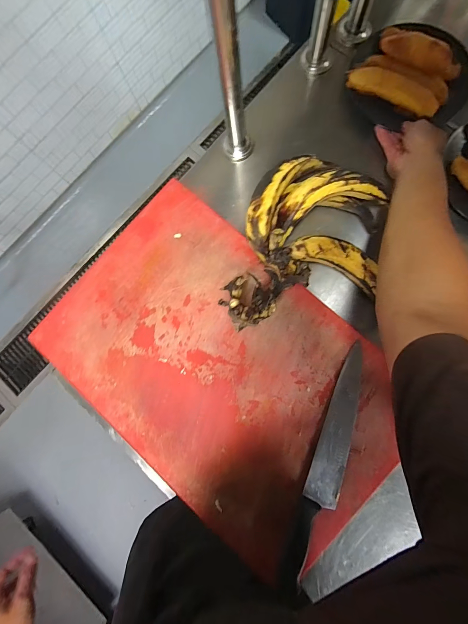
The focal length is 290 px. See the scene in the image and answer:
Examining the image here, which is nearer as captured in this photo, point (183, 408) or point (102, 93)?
point (183, 408)

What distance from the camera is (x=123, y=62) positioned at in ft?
3.96

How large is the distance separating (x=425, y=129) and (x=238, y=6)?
5.482ft

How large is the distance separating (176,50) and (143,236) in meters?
1.33

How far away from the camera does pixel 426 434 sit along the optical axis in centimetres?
22.4

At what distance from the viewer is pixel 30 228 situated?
1393mm

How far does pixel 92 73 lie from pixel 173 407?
1363 millimetres

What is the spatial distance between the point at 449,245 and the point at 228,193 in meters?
0.45

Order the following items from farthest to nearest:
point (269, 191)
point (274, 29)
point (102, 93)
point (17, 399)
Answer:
point (274, 29) > point (17, 399) > point (102, 93) > point (269, 191)

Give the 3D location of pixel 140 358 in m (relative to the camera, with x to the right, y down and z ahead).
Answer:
(-0.156, 0.077, 0.485)

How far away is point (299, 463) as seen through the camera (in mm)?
446

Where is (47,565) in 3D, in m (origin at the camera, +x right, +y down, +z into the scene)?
(-0.786, 1.071, 1.229)

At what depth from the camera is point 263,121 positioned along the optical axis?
107.7 cm

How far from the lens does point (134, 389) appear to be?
1.584 feet

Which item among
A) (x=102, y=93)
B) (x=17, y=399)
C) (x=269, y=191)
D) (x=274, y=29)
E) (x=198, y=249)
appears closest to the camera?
(x=269, y=191)

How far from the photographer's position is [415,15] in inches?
23.66

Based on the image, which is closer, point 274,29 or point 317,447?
point 317,447

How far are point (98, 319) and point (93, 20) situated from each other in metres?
1.20

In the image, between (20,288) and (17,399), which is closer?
(17,399)

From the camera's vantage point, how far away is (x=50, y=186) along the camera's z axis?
132.9 centimetres

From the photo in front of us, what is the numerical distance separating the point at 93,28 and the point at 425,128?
124.8 centimetres

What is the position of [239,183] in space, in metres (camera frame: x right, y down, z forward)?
(0.011, -0.282, 0.637)

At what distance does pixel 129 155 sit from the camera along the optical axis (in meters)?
1.56
